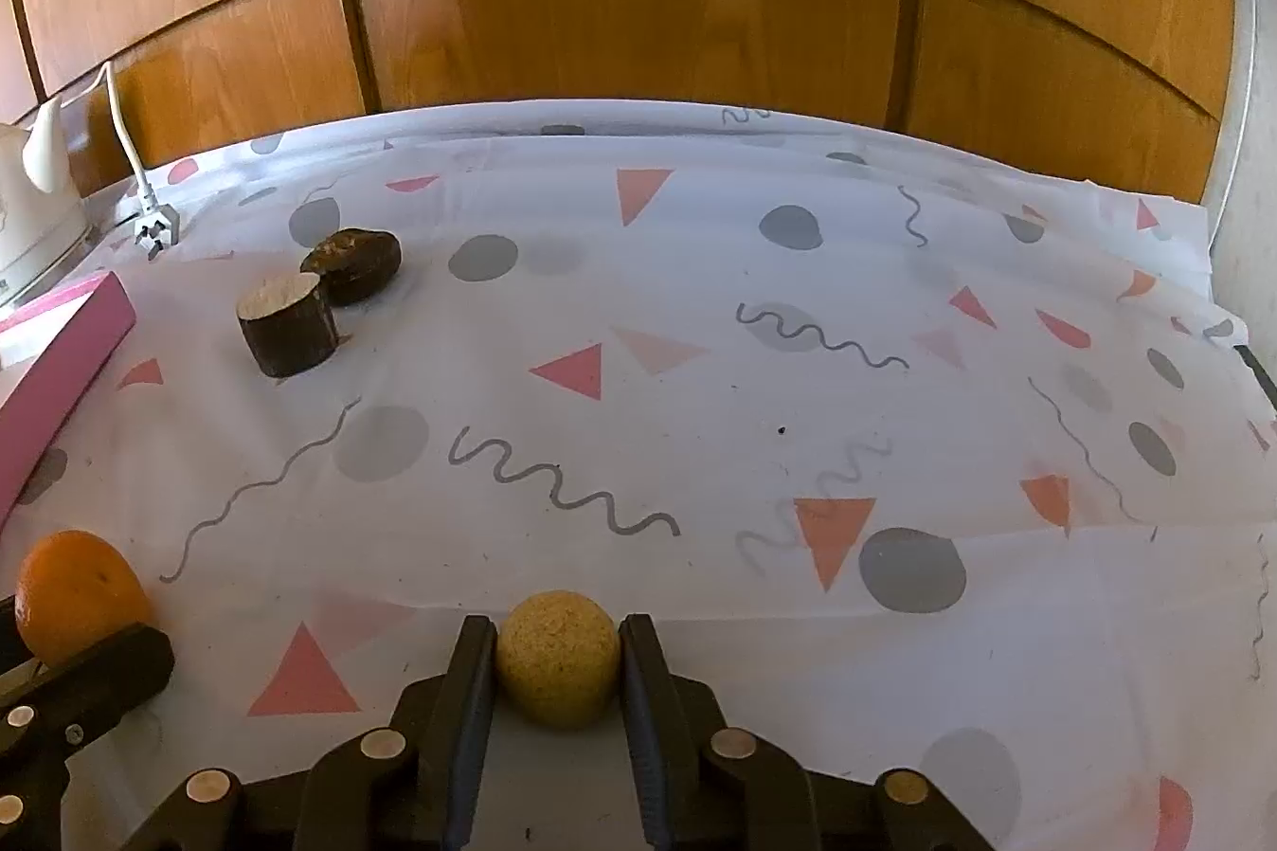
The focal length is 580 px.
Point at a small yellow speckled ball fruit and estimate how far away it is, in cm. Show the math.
Pixel: (560, 643)
Opposite edges: (547, 725), (566, 591)
Size in pixels = sqrt((566 - 547)^2 + (725 - 591)^2) = 135 px
Actual size ≈ 2.7 cm
Depth = focal length * actual size / size in pixels = 580 * 2.7 / 135 = 11.6 cm
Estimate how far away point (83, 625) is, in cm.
10.1
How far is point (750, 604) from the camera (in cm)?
12.8
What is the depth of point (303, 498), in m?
0.157
